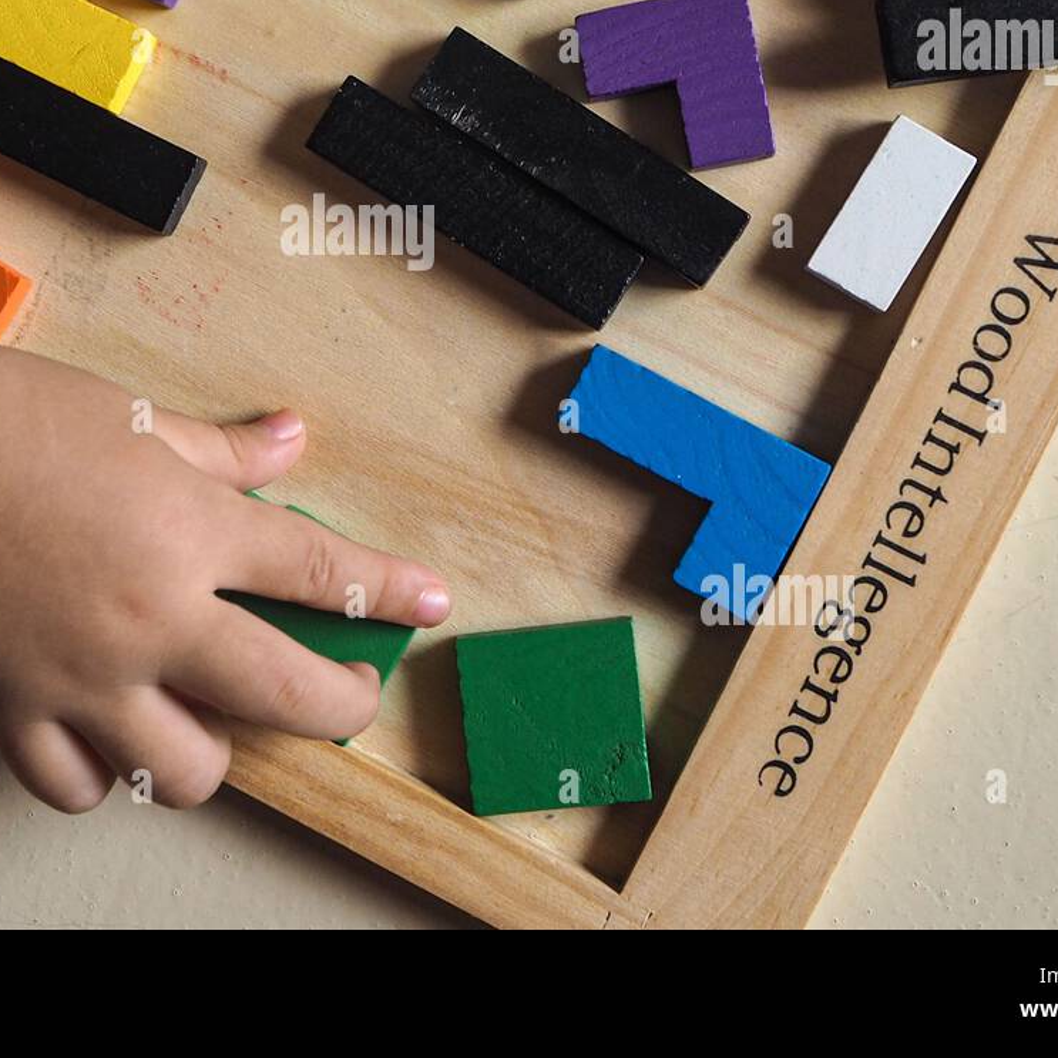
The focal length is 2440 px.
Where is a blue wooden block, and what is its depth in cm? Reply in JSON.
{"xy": [706, 470], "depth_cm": 46.7}
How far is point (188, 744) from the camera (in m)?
0.46
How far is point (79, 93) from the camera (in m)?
0.48
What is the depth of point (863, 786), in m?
0.46
